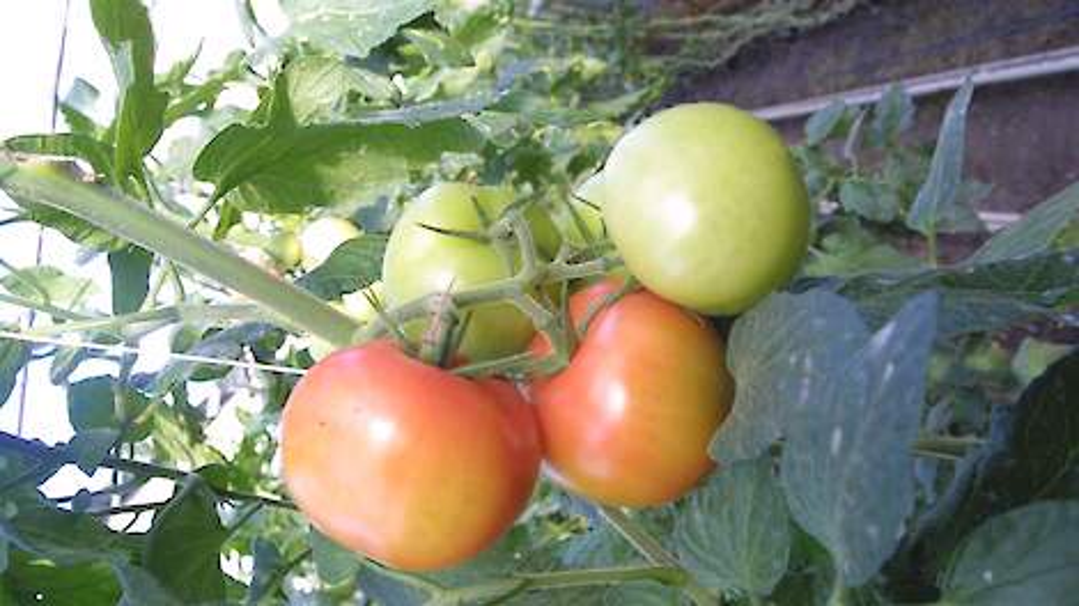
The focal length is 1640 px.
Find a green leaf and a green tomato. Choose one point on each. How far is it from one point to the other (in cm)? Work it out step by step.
Green leaf: at (862, 444), depth ≈ 39.0 cm
Green tomato: at (708, 207), depth ≈ 46.9 cm
Gap in the image plane ≈ 6.7 cm
Depth gap = 46.9 - 39.0 = 7.9 cm
Distance = sqrt(gap in the image plane^2 + depth gap^2) = sqrt(6.7^2 + 7.9^2) = 10.4 cm
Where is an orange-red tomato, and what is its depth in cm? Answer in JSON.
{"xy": [407, 457], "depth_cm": 46.4}
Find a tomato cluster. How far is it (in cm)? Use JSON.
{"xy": [614, 379], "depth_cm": 48.4}
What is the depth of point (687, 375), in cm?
48.8
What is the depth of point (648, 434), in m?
0.484
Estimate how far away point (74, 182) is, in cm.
53.3
